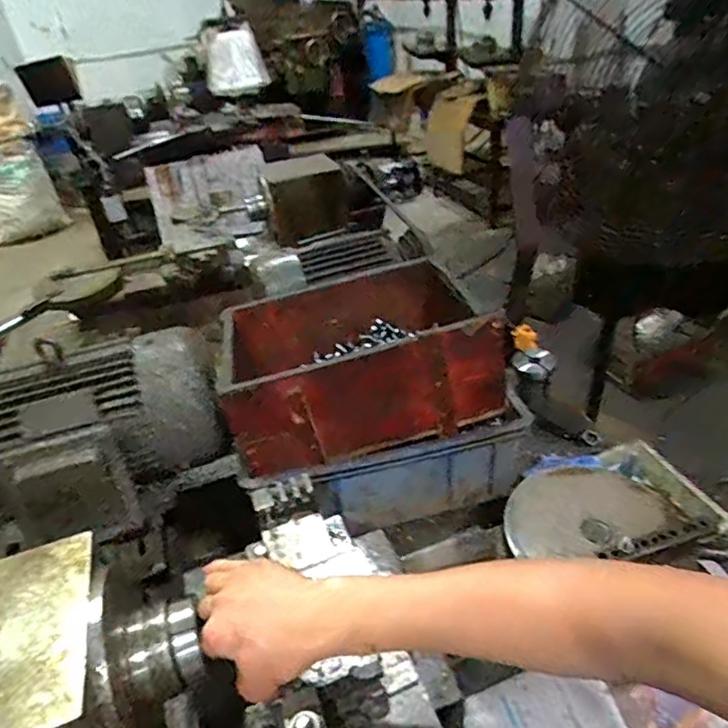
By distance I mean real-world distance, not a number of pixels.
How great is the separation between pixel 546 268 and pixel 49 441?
96.91 inches

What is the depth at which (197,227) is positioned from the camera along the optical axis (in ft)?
4.405

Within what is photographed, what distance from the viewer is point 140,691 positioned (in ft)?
1.408

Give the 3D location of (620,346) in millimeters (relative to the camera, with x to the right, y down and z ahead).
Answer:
(1039, -70, 2266)

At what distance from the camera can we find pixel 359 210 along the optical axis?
1.448 meters

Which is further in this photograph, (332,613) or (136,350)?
(136,350)

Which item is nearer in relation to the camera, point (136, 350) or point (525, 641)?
point (525, 641)

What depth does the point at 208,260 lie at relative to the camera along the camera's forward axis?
1.206m

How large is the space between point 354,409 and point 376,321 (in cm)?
22.6

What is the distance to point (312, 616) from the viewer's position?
15.07 inches

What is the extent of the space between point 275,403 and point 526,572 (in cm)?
40.5

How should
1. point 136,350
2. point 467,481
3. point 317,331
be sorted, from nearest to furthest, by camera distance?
point 136,350, point 467,481, point 317,331

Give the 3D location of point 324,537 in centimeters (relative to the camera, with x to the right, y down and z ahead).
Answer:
(-4.4, 19.3, 62.1)

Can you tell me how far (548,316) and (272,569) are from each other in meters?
2.466

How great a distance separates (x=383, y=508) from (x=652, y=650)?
50.7 cm

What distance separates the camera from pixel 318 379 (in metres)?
0.697

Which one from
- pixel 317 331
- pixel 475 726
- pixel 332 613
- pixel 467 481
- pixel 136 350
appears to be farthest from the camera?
pixel 317 331

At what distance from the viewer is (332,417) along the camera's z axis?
28.44 inches

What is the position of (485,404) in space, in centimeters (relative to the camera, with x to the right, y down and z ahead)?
(16.2, 5.4, 74.6)

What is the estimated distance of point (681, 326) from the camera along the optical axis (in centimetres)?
205.1

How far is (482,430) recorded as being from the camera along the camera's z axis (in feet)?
2.518

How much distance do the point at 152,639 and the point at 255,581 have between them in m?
0.105

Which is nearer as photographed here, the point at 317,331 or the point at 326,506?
the point at 326,506
